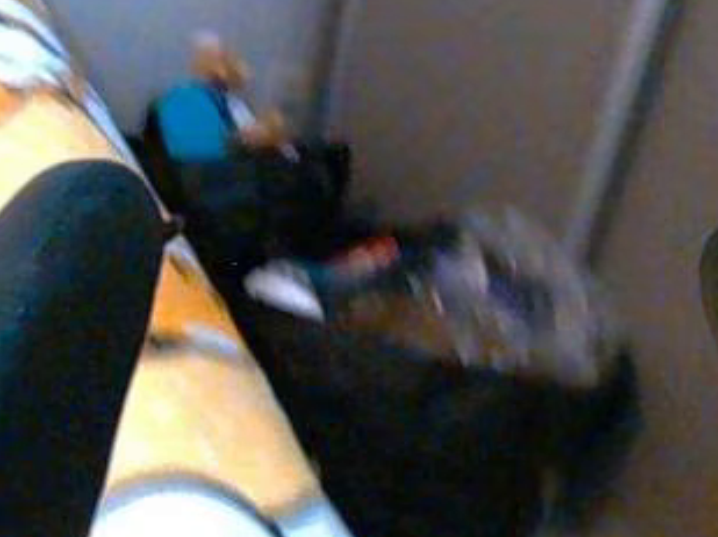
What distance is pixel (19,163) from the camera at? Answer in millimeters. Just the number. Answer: 552
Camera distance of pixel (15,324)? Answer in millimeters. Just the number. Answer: 71
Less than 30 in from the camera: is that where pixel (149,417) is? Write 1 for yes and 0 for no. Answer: 1
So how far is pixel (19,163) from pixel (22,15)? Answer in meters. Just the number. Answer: 0.331
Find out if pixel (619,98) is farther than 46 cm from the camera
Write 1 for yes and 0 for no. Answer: 1
